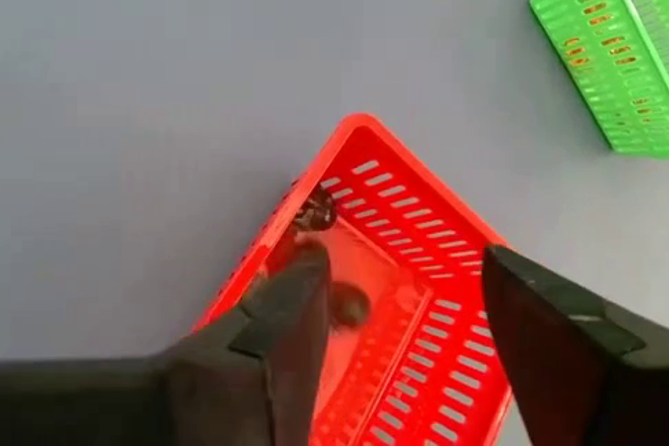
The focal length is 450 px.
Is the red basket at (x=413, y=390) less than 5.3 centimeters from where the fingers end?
No.
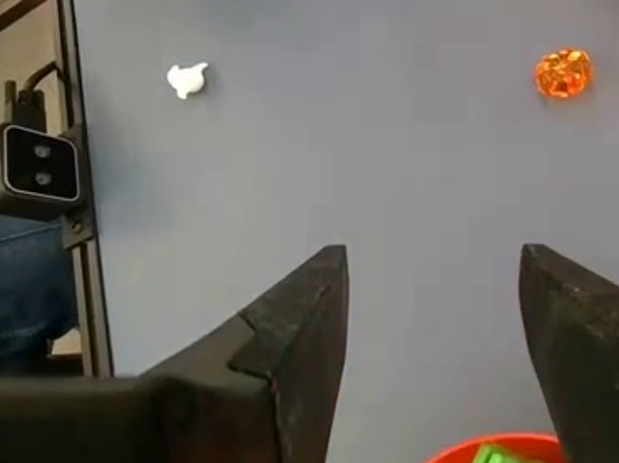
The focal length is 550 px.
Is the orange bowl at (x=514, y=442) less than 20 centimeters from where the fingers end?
Yes.
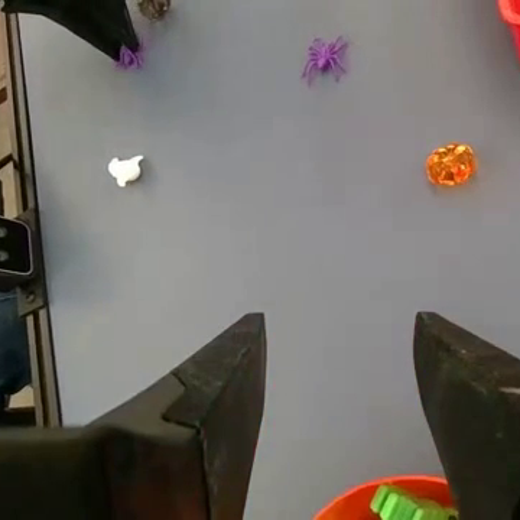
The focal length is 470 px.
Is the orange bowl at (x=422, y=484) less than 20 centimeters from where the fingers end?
Yes.
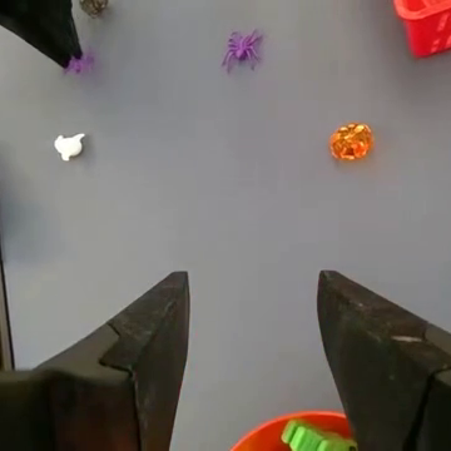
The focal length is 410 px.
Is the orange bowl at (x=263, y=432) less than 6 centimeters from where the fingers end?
No.
